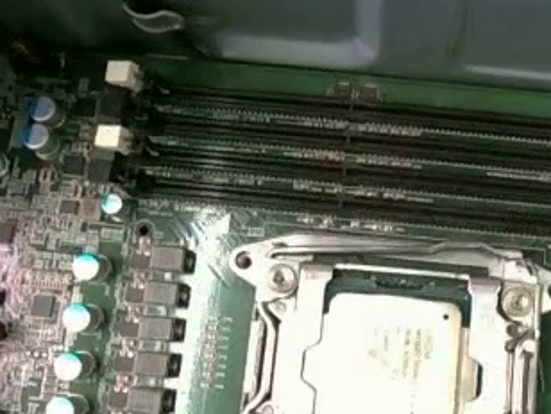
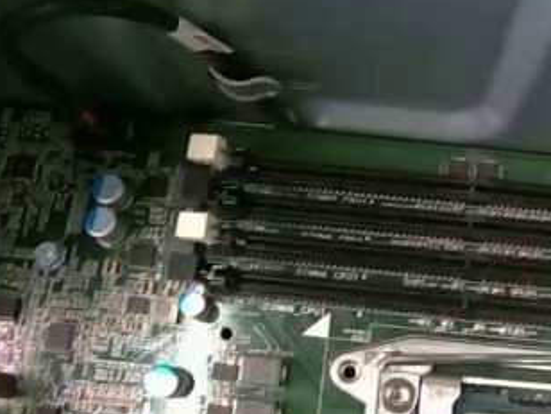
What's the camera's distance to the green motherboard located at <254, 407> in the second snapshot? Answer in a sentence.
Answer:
The camera is separated from the green motherboard located at <254, 407> in the second snapshot by 0.172m.
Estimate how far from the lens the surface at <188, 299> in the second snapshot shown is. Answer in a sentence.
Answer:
Seen from the camera, the surface at <188, 299> in the second snapshot shown lies at a depth of 0.180m.
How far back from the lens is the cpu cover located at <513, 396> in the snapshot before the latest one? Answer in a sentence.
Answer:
The cpu cover located at <513, 396> in the snapshot before the latest one lies at roughly 0.192m from the camera.
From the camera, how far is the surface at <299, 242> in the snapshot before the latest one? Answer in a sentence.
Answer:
The camera is separated from the surface at <299, 242> in the snapshot before the latest one by 0.214m.
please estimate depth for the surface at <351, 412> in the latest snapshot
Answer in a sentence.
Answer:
As far as I can tell, the surface at <351, 412> in the latest snapshot is 0.175m from the camera.
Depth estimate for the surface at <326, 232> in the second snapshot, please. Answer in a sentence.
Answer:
As far as I can tell, the surface at <326, 232> in the second snapshot is 0.187m from the camera.
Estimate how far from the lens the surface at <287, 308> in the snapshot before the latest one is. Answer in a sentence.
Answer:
The surface at <287, 308> in the snapshot before the latest one has a depth from the camera of 0.210m.
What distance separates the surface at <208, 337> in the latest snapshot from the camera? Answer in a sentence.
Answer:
The surface at <208, 337> in the latest snapshot appears at a camera distance of 0.185m.
